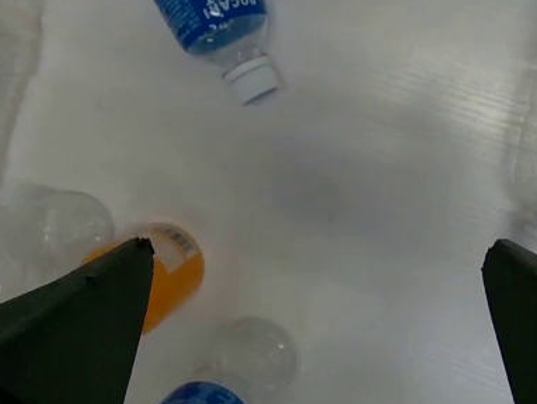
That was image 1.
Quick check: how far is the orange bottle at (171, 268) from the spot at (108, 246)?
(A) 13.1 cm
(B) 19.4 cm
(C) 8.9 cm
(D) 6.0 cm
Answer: D
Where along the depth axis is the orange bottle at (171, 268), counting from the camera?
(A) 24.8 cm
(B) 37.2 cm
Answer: B
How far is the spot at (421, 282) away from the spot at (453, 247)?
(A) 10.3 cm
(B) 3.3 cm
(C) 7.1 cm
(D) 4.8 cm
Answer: B
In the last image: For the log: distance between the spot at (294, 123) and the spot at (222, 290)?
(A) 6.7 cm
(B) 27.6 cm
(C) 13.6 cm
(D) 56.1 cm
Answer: C
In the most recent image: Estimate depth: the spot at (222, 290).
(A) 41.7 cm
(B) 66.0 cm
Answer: A
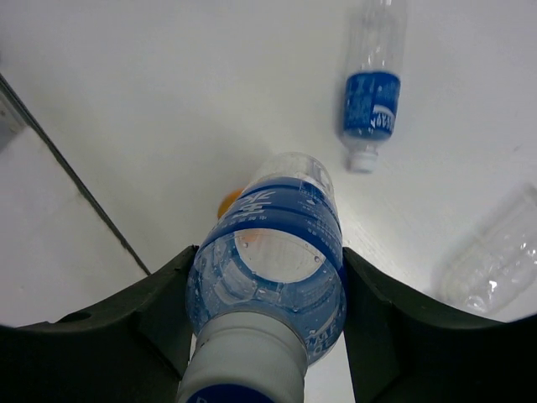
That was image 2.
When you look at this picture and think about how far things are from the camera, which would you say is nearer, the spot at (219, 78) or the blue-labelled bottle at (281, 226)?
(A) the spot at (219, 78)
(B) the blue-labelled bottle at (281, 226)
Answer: B
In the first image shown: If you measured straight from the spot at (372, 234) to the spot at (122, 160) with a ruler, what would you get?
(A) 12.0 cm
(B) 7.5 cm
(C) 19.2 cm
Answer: C
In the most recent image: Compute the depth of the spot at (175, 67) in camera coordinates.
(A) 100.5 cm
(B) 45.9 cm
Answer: B
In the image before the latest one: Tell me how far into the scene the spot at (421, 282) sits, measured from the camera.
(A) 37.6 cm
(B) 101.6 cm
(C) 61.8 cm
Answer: A
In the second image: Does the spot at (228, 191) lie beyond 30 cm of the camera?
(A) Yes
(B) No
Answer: A
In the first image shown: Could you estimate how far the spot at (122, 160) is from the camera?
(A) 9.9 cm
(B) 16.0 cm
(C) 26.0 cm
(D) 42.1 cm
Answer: D
